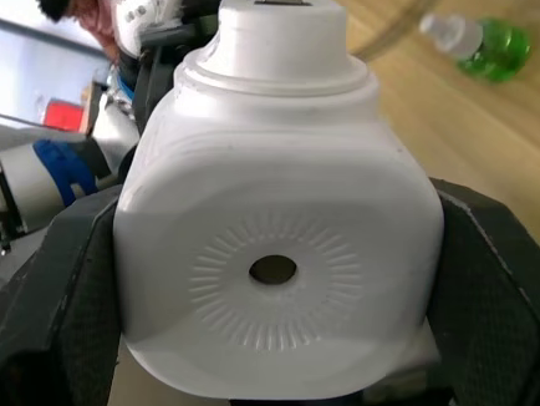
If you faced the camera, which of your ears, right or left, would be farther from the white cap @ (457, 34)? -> right
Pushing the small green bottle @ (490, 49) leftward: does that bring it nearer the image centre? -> yes
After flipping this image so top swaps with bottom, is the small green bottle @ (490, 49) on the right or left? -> right
